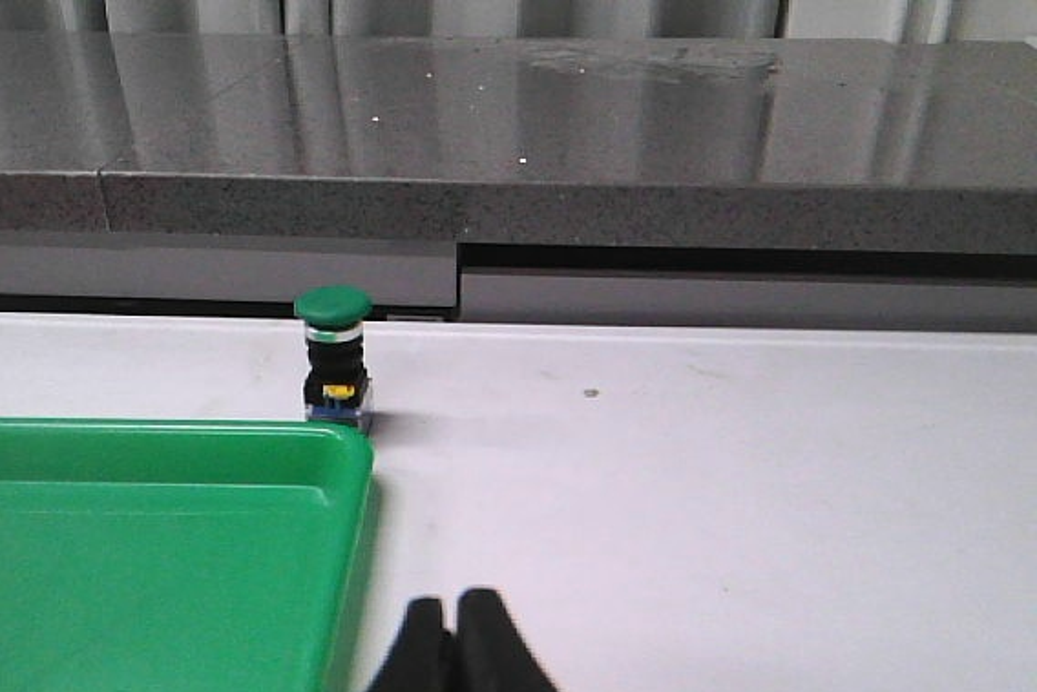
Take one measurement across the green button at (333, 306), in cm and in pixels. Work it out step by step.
Physical size ≈ 3.6 cm
Edge pixels: (294, 306), (369, 306)
Size in pixels = 369 − 294 = 75 px
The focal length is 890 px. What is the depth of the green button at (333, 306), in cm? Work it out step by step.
Distance = focal length × physical size ÷ size in pixels = 890 × 3.6 ÷ 75 = 42.7 cm
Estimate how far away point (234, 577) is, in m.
0.382
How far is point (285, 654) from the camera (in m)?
0.343
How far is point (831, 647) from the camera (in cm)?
34.5
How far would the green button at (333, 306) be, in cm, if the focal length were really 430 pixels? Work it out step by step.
Distance = focal length × physical size ÷ size in pixels = 430 × 3.6 ÷ 75 = 20.6 cm
